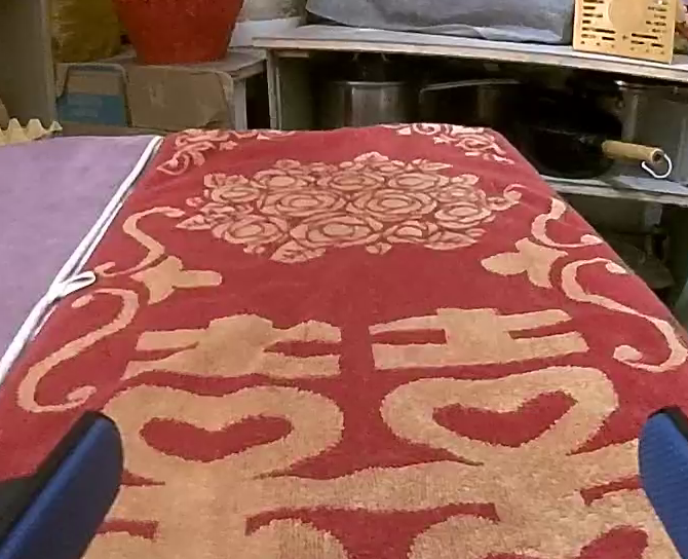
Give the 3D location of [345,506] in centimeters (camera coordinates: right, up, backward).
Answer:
(0.0, -7.8, -20.7)

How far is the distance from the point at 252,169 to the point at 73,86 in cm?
58.5

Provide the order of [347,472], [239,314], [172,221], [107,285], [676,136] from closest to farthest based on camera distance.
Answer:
[347,472]
[239,314]
[107,285]
[172,221]
[676,136]

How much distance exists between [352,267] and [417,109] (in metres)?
0.762

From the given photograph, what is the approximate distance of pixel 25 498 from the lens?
0.266 feet

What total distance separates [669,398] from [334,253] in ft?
0.710

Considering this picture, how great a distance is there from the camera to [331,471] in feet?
0.733

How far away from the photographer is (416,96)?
1048mm

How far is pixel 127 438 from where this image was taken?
0.780ft

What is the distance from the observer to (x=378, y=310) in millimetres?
324

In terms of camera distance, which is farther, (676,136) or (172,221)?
(676,136)

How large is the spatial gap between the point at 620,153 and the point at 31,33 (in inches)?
36.37

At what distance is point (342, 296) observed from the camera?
338 mm

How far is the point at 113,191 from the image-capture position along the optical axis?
1.611 feet

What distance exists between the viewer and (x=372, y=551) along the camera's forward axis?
0.624 ft

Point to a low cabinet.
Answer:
[509, 67]

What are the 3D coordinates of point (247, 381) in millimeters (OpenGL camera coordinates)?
(-42, -45, -271)

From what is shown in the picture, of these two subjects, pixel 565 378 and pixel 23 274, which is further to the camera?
pixel 23 274
